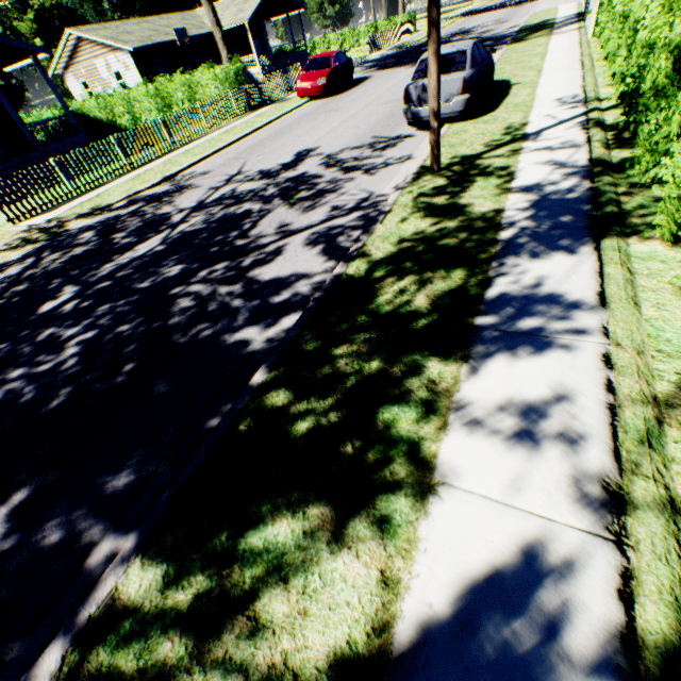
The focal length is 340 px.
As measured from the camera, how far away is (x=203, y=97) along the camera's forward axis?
1900 centimetres

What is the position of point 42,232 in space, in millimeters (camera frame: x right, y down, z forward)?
(-8697, -3147, 9922)

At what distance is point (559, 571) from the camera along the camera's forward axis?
6.73 ft

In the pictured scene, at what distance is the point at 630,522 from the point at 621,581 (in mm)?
366

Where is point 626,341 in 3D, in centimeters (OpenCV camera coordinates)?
(263, 0, 314)

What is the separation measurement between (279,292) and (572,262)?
3879 mm

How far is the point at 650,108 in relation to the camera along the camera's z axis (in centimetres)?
503

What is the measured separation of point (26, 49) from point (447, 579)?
83.9 ft

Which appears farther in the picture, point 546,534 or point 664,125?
point 664,125

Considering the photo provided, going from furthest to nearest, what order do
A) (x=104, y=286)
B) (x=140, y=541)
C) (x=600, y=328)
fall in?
(x=104, y=286), (x=600, y=328), (x=140, y=541)

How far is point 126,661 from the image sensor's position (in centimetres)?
215

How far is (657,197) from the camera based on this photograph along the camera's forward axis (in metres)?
4.94

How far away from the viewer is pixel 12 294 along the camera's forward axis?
708cm

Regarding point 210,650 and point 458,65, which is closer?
point 210,650

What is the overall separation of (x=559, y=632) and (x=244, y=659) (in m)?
1.81

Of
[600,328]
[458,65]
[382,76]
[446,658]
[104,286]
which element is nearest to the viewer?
[446,658]

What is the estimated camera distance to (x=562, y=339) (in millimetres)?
3303

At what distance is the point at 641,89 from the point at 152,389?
9.19 meters

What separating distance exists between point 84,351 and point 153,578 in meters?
3.82

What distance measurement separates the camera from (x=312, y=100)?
59.8 ft

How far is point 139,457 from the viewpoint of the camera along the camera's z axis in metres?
3.44

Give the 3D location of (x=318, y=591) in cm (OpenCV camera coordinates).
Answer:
(-14, 163, 222)

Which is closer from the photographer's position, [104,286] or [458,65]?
[104,286]
